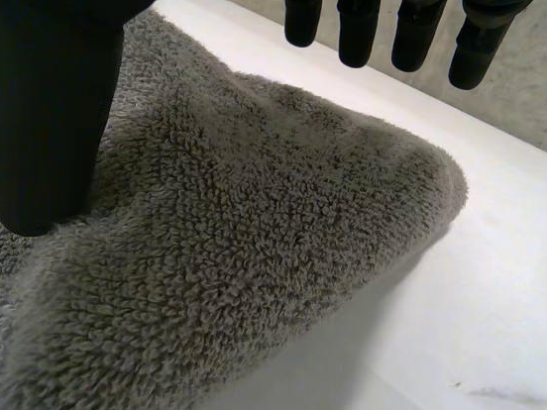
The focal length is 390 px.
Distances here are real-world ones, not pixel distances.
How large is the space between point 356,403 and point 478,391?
5.7 cm

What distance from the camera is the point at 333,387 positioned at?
0.138m

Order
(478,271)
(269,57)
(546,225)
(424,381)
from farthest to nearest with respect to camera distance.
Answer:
(269,57), (546,225), (478,271), (424,381)

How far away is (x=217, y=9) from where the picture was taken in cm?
65.4

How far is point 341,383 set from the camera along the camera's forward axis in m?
0.141

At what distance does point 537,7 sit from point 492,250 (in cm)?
43.1

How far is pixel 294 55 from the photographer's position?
534mm

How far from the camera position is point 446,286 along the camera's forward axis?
8.07 inches

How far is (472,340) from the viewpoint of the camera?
6.98 inches

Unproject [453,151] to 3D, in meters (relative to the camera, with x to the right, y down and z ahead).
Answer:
(0.188, -0.056, 0.401)

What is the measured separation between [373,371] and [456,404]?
0.113 feet

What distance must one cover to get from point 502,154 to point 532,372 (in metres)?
0.349

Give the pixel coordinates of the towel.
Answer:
[238,226]

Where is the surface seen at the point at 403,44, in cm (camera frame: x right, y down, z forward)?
(4.7, -5.9, 14.0)

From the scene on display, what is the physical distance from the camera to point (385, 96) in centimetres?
50.7

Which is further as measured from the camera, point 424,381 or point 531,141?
point 531,141

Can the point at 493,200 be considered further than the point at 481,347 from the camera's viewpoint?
Yes

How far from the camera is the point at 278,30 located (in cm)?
66.0
